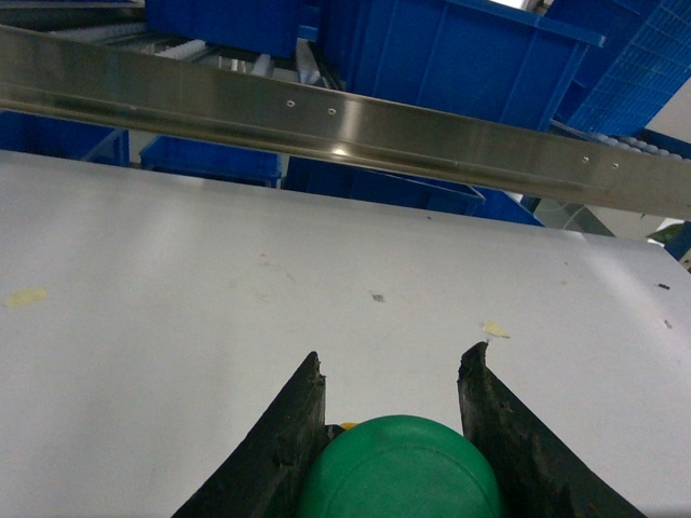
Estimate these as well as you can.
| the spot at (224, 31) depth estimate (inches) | 36.9 |
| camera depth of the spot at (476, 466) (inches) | 3.0 |
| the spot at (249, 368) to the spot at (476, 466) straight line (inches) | 14.4 |
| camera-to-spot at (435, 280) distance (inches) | 23.2 |
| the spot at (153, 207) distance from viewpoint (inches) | 22.5 |
